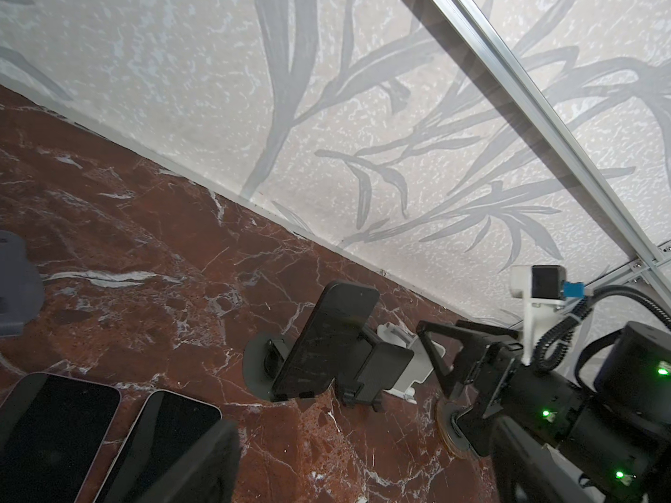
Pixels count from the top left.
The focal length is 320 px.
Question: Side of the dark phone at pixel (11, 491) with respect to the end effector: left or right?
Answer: With the gripper as reference, the dark phone at pixel (11, 491) sits to the left.

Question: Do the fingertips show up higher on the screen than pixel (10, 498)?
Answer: Yes.

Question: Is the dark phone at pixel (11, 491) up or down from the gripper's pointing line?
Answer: In the gripper's frame, pointing straight at the dark phone at pixel (11, 491) requires the gripper to move down.

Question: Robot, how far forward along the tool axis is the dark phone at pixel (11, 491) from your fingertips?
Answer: The approach-axis offset between the TCP and the dark phone at pixel (11, 491) is 0.070 m.

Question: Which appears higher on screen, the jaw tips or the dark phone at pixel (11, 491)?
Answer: The jaw tips are higher in the photo.

